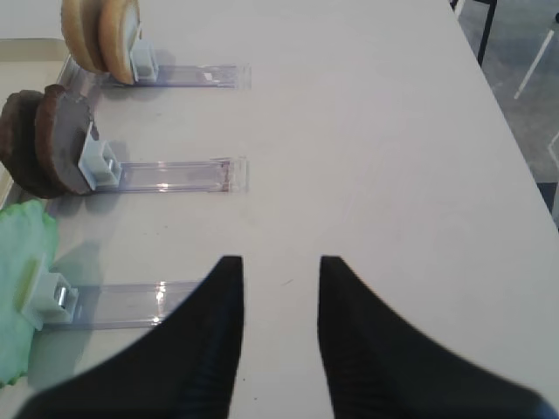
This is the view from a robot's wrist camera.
depth of the surface at <127, 230> (meters) = 0.368
depth of the surface at <238, 345> (meters) = 0.108
nearer of the surface at <274, 236> and the surface at <200, 60> = surface at <274, 236>
